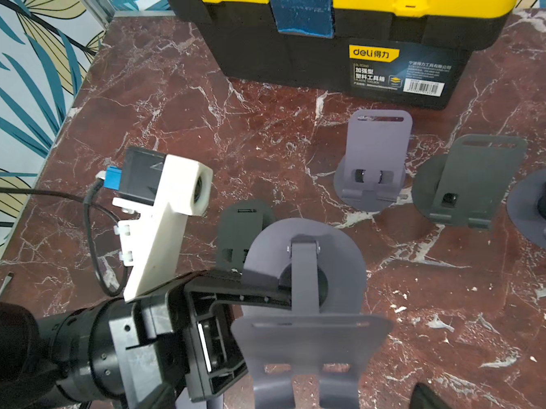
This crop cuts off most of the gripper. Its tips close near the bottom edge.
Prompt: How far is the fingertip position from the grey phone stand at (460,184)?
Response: 26 cm

